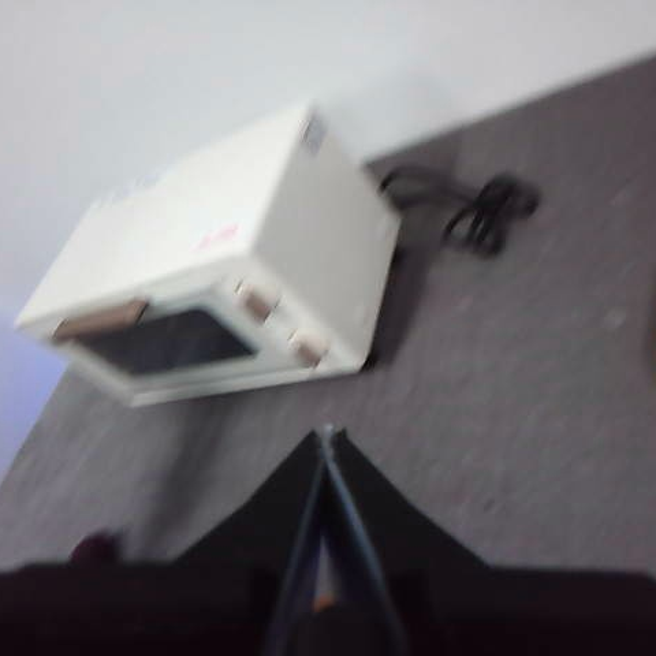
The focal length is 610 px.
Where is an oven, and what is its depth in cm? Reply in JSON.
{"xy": [226, 260], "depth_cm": 49.0}
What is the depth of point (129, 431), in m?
0.804
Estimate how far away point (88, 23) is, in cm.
78.6
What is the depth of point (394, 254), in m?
0.712
